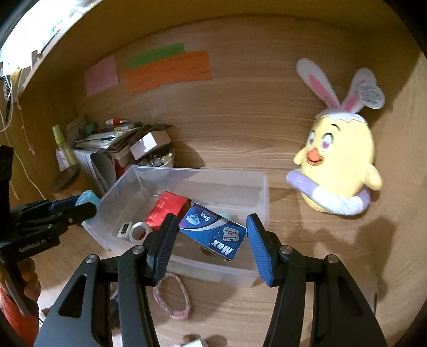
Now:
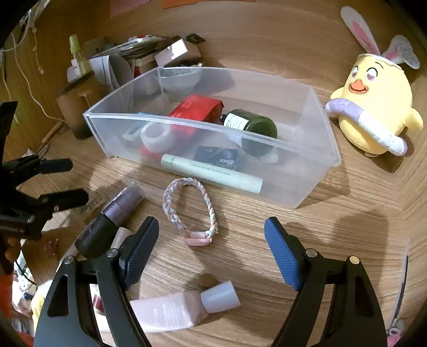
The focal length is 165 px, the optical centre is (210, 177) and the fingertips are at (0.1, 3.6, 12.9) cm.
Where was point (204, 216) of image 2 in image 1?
[181, 299]
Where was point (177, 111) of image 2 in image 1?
[154, 212]
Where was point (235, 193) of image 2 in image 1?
[203, 282]
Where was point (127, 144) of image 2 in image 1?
[120, 241]
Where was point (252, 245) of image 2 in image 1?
[217, 316]
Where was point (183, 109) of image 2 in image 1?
[158, 209]
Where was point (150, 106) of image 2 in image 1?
[133, 201]
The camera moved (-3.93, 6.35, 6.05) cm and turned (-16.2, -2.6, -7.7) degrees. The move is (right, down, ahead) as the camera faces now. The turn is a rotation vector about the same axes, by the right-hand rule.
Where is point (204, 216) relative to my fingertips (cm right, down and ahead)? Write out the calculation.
Same point in image 1: (181, 299)
Lens distortion: too large to triangulate
Depth by eye ≈ 14.8 cm
Right of the camera = (x − centre x) × depth ÷ focal length = (204 − 210) × 14.8 ÷ 165 = -0.5 cm
Down from the camera = (y − centre y) × depth ÷ focal length = (216 − 177) × 14.8 ÷ 165 = 3.5 cm
From the fingertips = (right, down, depth) − fingertips = (-0.5, 3.5, 14.8) − (0.1, 3.6, 12.9) = (-0.6, -0.1, 1.9) cm
Between the fingers? no
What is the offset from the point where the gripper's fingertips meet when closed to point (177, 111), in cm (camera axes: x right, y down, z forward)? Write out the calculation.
Same point in image 1: (154, 212)
Lens distortion: too large to triangulate
Depth by eye ≈ 22.3 cm
Right of the camera ≈ -4.7 cm
Down from the camera ≈ -9.4 cm
From the fingertips = (right, down, depth) − fingertips = (-4.7, -9.4, 22.3) − (0.1, 3.6, 12.9) = (-4.8, -13.0, 9.4) cm
Between the fingers? no
